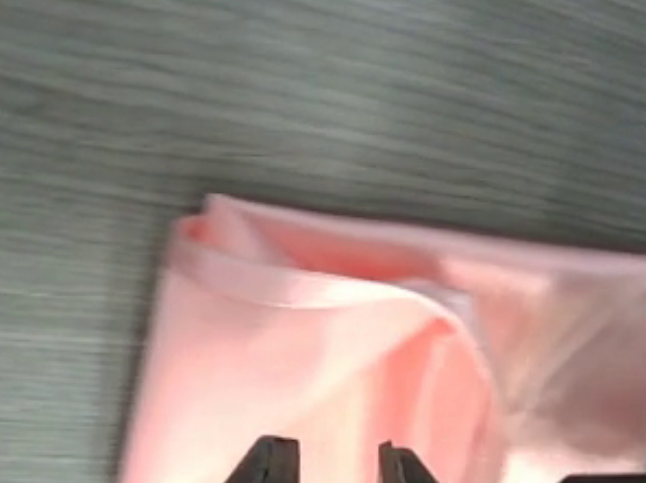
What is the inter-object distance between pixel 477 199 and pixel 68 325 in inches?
4.12

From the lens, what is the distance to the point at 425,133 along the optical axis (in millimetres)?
209

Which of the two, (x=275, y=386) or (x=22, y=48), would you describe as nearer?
(x=22, y=48)

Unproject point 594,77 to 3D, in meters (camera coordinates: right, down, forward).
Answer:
(0.069, -0.041, 0.219)

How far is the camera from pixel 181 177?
19.4 cm

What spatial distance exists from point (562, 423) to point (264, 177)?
118mm

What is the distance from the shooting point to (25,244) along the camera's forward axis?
0.187 m

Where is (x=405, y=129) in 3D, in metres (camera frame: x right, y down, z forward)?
(0.020, -0.026, 0.207)

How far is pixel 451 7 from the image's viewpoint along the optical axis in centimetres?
20.1

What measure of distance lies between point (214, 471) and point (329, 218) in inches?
2.62

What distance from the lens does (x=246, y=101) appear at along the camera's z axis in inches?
7.60

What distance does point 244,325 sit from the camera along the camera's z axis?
0.632 feet

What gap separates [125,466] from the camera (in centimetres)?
20.4

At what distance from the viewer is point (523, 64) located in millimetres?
212

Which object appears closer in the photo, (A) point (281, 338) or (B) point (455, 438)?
(A) point (281, 338)

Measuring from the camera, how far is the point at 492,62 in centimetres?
20.9

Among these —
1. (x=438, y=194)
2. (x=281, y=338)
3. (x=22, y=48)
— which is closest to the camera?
(x=22, y=48)

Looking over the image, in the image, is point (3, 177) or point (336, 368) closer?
point (3, 177)

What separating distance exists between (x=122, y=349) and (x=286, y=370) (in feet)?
0.128

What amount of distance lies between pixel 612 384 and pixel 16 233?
0.168m

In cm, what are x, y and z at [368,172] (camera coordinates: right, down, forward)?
(1.1, -1.6, 20.8)

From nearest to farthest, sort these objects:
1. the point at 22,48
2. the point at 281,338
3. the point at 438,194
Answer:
the point at 22,48 < the point at 281,338 < the point at 438,194

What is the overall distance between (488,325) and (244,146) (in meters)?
0.079
